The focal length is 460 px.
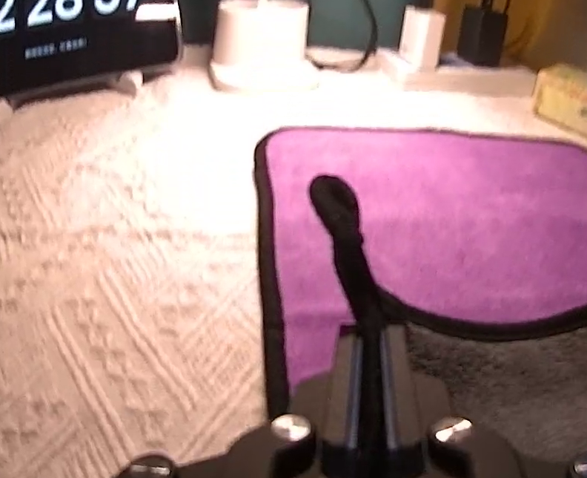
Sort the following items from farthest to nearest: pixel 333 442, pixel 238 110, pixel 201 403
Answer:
pixel 238 110
pixel 201 403
pixel 333 442

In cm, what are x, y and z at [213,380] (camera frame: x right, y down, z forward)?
(-3.3, 5.6, 17.3)

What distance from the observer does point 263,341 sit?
0.188 metres

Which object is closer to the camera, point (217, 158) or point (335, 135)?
point (217, 158)

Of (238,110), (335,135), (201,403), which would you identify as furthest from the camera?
(238,110)

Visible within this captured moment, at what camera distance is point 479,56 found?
0.445m

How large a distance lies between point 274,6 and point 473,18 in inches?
8.62

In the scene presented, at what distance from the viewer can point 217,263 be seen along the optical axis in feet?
0.742

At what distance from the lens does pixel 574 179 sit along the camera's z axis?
308 mm

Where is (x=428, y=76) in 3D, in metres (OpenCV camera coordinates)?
(0.136, -0.168, 0.434)

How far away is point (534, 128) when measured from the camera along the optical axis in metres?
0.394

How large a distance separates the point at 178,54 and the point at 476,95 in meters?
0.316

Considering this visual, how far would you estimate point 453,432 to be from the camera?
0.232 feet

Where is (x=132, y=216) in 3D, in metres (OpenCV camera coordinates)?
(-0.093, -0.012, 0.250)

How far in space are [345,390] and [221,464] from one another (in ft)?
0.101

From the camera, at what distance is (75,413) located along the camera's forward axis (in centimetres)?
15.3

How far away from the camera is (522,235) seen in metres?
0.250

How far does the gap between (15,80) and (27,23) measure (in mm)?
55

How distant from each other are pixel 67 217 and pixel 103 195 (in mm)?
29

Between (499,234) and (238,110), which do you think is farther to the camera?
(238,110)

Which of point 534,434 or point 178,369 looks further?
point 178,369

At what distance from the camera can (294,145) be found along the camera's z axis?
12.64 inches

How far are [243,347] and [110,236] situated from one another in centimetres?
10.4
